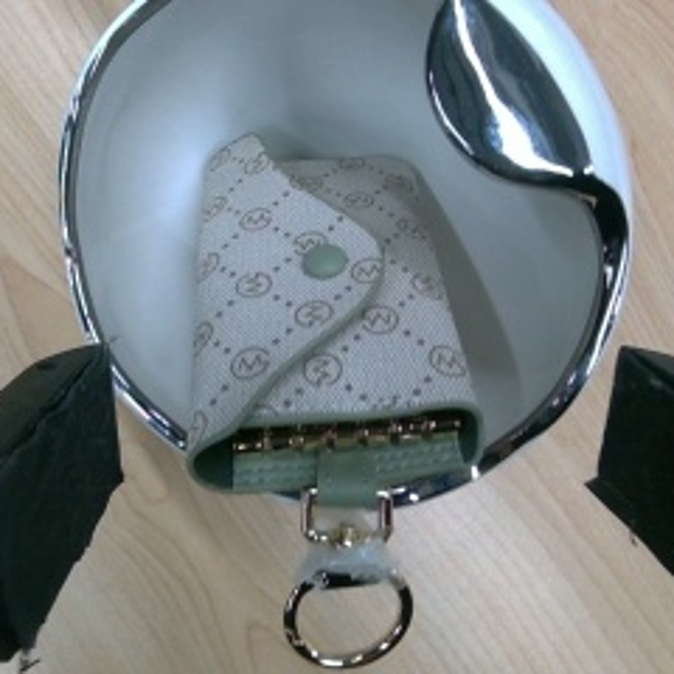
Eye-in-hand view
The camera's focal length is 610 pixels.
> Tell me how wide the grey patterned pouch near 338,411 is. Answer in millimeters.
I'd say 60mm.
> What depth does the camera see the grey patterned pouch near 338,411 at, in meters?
0.125m, roughly.
